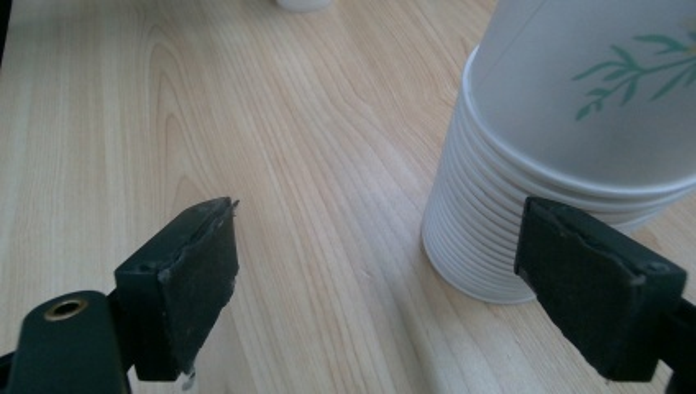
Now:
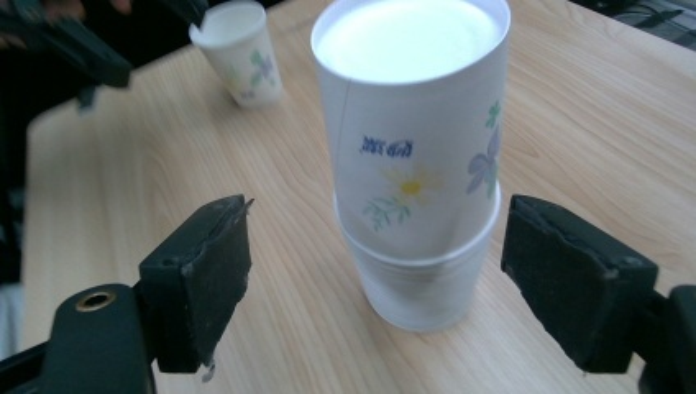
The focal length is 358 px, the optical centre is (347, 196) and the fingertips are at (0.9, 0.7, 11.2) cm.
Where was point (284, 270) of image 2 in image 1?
[320, 201]
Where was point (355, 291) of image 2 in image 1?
[408, 238]
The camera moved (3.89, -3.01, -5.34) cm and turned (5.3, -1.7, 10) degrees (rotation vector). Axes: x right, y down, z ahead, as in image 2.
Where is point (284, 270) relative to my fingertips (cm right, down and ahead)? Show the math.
In image 1: (320, 201)
Lens distortion: small
Without the rotation = (320, 201) rotated by (-5.3, 1.7, -10) degrees = (335, 238)
Disparity in x = 335 - 284 = 51 px
Pixels from centre = 335 - 347 = -12 px
Depth = (focal length * move right - pixels from centre * move ahead) / disparity = (358 * 3.89 - (-12) * (-5.34)) / 51 = (1392.62 - 64.08) / 51 = 1328.54 / 51 = 26.0 cm
Right of the camera = (x - centre x) * depth / focal length = (284 - 347) * 26.0 / 358 = -4.6 cm
Down from the camera = (y - centre y) * depth / focal length = (270 - 196) * 26.0 / 358 = 5.4 cm
Offset = (right, down, depth) - fingertips = (-4.6, 5.4, 26.0) - (0.9, 0.7, 11.2) = (-5.5, 4.7, 14.8) cm
Between the fingers? no
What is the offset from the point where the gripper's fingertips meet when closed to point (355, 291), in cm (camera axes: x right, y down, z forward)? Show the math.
In image 1: (408, 238)
Lens distortion: small
Without the rotation = (408, 238) rotated by (-5.3, 1.7, -10) degrees = (429, 260)
Disparity in x = 429 - 355 = 74 px
Pixels from centre = 429 - 347 = 82 px
Depth = (focal length * move right - pixels from centre * move ahead) / disparity = (358 * 3.89 - 82 * (-5.34)) / 74 = (1392.62 - (-437.88)) / 74 = 1830.5 / 74 = 24.7 cm
Right of the camera = (x - centre x) * depth / focal length = (355 - 347) * 24.7 / 358 = 0.6 cm
Down from the camera = (y - centre y) * depth / focal length = (291 - 196) * 24.7 / 358 = 6.6 cm
Offset = (right, down, depth) - fingertips = (0.6, 6.6, 24.7) - (0.9, 0.7, 11.2) = (-0.3, 5.9, 13.5) cm
Between the fingers? no
